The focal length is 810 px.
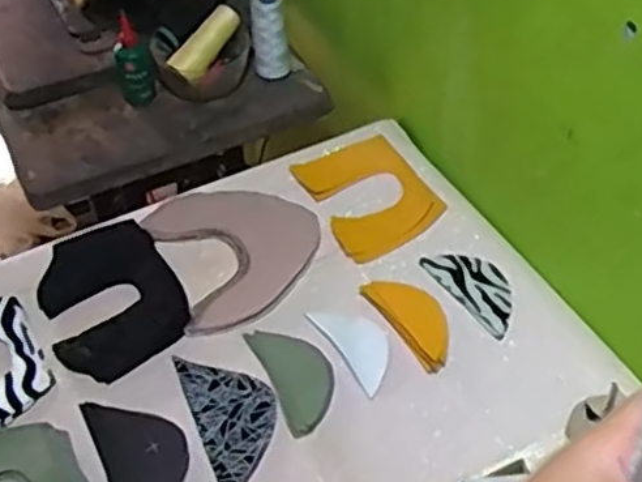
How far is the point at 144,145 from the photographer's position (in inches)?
37.65

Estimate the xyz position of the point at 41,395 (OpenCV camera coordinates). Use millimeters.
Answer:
(-252, 139, 728)

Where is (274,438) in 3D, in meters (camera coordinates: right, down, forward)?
(-0.039, 0.167, 0.690)

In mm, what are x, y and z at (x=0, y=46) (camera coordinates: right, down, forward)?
(-428, -259, 1069)

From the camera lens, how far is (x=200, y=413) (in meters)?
0.710

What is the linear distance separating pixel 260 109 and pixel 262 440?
1.469 feet

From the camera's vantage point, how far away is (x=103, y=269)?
2.666 ft

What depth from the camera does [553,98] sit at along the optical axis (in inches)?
27.98

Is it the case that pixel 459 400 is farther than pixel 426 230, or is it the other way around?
pixel 426 230

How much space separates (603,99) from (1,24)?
0.833 m

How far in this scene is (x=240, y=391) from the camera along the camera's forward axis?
725 mm

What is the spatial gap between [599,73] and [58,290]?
0.542 meters

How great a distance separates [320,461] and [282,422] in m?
0.046

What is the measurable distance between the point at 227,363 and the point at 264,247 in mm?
142

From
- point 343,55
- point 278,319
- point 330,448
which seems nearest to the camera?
point 330,448

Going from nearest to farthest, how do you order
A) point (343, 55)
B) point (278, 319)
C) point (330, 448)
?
1. point (330, 448)
2. point (278, 319)
3. point (343, 55)

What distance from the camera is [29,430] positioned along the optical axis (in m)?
0.670

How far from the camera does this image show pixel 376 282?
0.790 metres

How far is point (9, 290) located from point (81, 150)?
0.763 ft

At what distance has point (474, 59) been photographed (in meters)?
0.801

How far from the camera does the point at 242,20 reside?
1.029m

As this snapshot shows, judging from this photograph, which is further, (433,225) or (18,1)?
(18,1)

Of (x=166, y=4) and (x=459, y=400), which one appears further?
(x=166, y=4)
